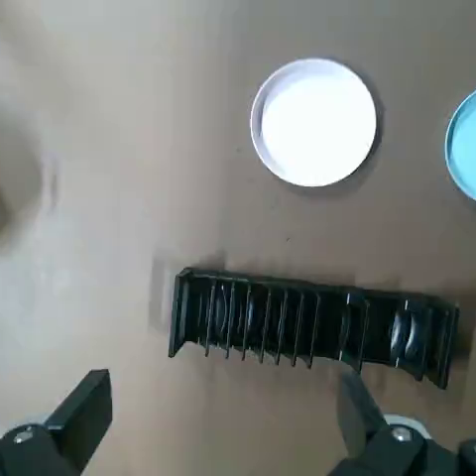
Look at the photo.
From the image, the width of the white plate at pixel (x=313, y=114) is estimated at 186 millimetres.
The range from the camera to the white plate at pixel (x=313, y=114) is 581 millimetres.
